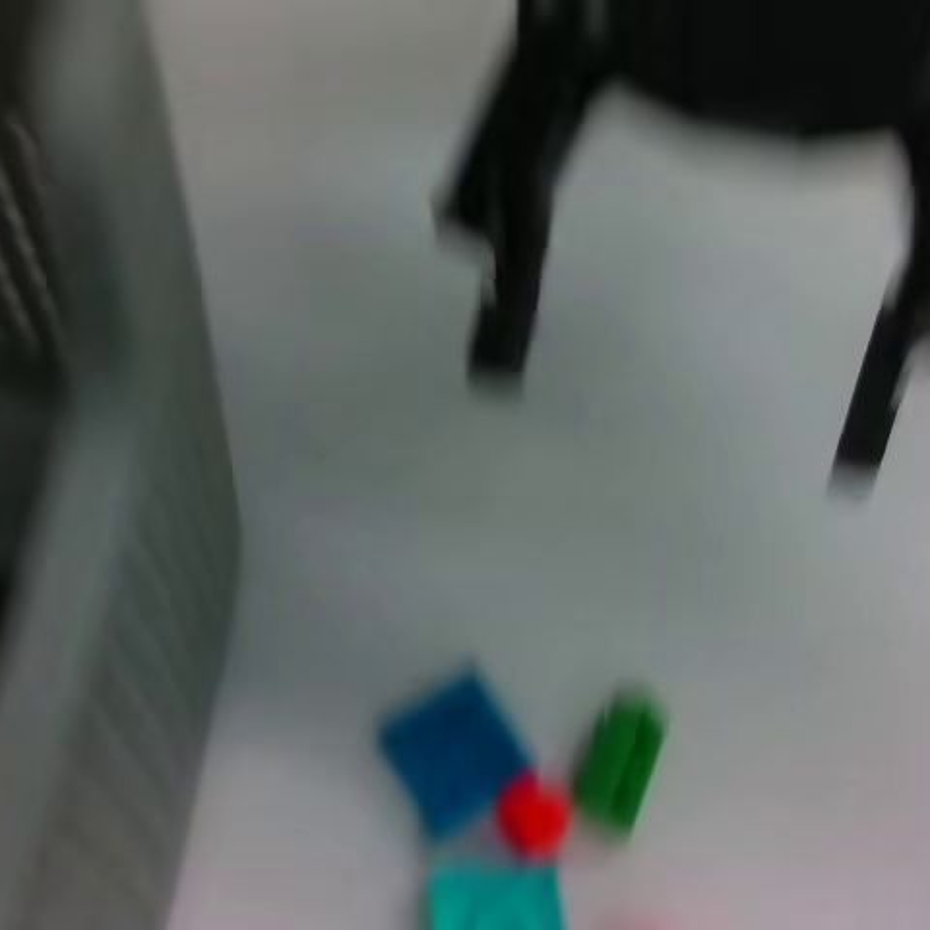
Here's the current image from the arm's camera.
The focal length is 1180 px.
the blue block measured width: 3.2 centimetres
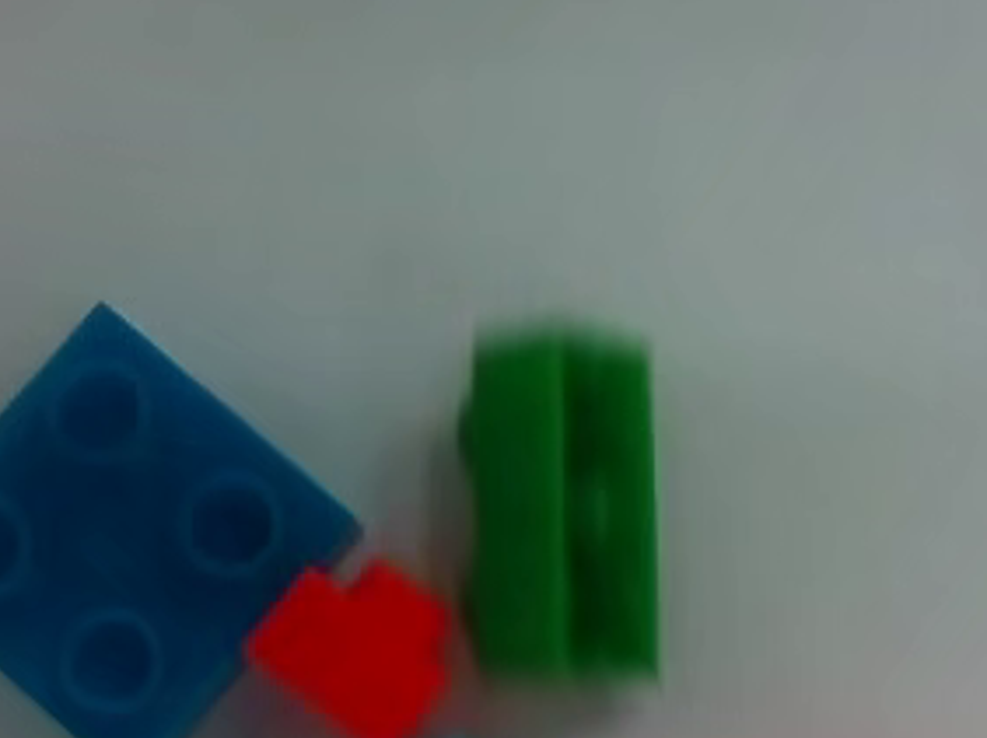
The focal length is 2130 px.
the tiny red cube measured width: 1.6 centimetres
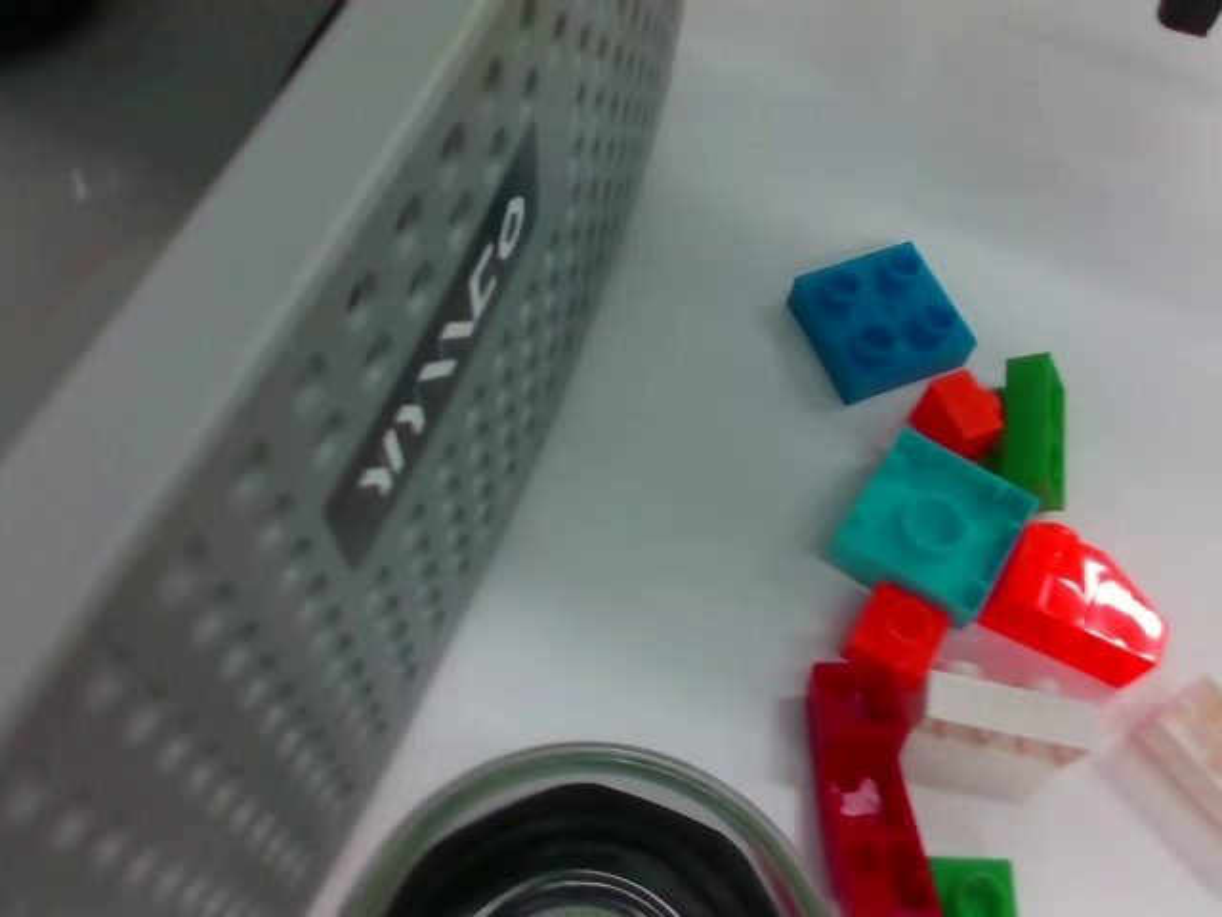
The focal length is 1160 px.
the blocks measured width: 3.1 centimetres
